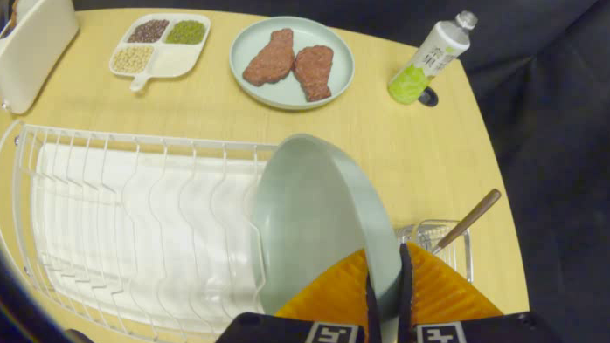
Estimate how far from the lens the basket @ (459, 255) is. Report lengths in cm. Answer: 39.7
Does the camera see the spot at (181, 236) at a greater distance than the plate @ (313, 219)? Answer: yes
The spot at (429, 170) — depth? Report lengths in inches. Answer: 17.6
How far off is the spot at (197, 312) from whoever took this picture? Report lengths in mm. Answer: 286
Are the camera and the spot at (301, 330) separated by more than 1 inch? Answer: yes
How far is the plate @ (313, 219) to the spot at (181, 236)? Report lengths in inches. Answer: 8.2
